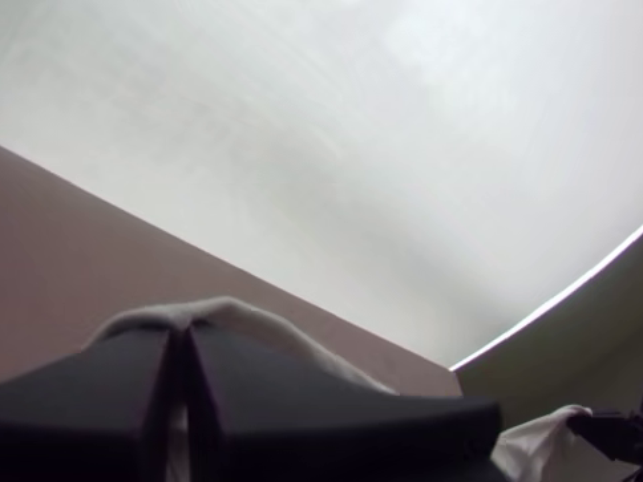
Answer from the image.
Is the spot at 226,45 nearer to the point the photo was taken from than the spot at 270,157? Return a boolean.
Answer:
true
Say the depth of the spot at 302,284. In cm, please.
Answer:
77.4 cm.
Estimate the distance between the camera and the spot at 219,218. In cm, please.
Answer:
Close to 62.0 cm.
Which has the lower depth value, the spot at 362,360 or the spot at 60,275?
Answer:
The spot at 60,275 is closer to the camera.
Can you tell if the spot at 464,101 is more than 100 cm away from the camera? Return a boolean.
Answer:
false
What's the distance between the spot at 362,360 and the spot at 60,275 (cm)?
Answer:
Roughly 44.4 cm in a straight line.
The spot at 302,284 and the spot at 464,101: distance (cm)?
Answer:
I get 39.2 cm.
